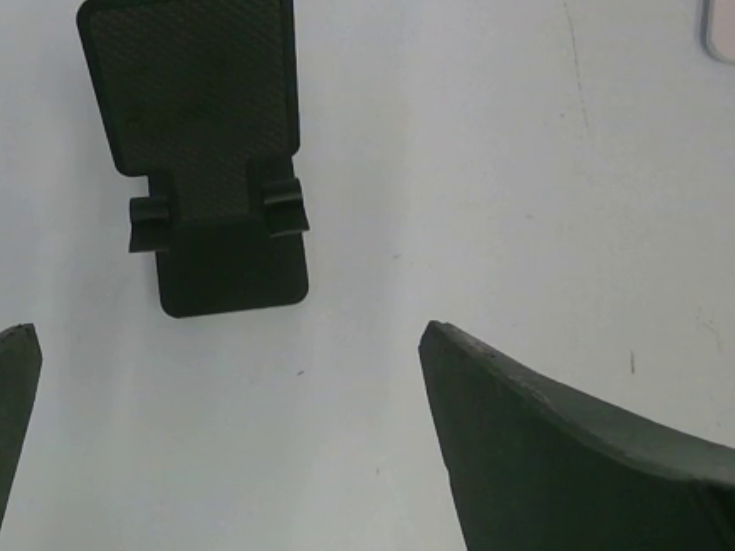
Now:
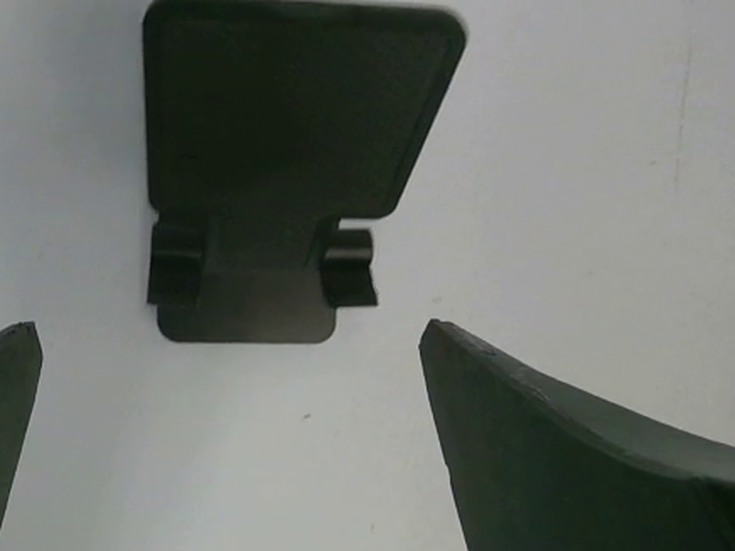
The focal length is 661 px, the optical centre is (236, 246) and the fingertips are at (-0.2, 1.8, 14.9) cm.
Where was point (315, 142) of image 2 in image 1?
[219, 95]
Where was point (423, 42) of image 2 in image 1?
[261, 0]
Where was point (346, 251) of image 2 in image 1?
[281, 197]
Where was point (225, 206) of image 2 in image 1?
[172, 163]
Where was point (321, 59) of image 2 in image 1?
[198, 26]
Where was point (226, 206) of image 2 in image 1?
[173, 163]
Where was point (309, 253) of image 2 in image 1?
[249, 199]
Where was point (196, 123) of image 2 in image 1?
[131, 93]
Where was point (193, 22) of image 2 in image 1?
[105, 12]
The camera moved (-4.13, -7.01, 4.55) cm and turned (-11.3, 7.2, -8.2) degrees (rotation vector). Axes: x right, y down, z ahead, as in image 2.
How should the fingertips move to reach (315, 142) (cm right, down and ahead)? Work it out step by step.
In image 1: (219, 95)
Lens distortion: small
With the camera's turn undone = (219, 95) rotated by (11.3, -7.2, 8.2) degrees = (165, -60)
Disparity in y = -60 − 142 = -202 px
Pixels from centre = -60 − 246 = -306 px
Depth = (focal length × move down − pixels from centre × move ahead) / disparity = (661 × (-7.01) − (-306) × 4.55) / (-202) = (-4633.61 − (-1392.3)) / (-202) = -3241.31 / (-202) = 16.0 cm
Right of the camera = (x − centre x) × depth / focal length = (315 − 236) × 16.0 / 661 = 1.9 cm
Down from the camera = (y − centre y) × depth / focal length = (142 − 246) × 16.0 / 661 = -2.5 cm
Offset = (right, down, depth) − fingertips = (1.9, -2.5, 16.0) − (-0.2, 1.8, 14.9) = (2.1, -4.3, 1.1) cm
Between the fingers? no
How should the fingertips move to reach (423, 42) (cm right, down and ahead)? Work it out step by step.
In image 1: (261, 0)
Lens distortion: small
With the camera's turn undone = (261, 0) rotated by (11.3, -7.2, 8.2) degrees = (225, -161)
Disparity in y = -161 − 42 = -203 px
Pixels from centre = -161 − 246 = -407 px
Depth = (focal length × move down − pixels from centre × move ahead) / disparity = (661 × (-7.01) − (-407) × 4.55) / (-203) = (-4633.61 − (-1851.85)) / (-203) = -2781.76 / (-203) = 13.7 cm
Right of the camera = (x − centre x) × depth / focal length = (423 − 236) × 13.7 / 661 = 3.9 cm
Down from the camera = (y − centre y) × depth / focal length = (42 − 246) × 13.7 / 661 = -4.2 cm
Offset = (right, down, depth) − fingertips = (3.9, -4.2, 13.7) − (-0.2, 1.8, 14.9) = (4.1, -6.0, -1.2) cm
Between the fingers? no
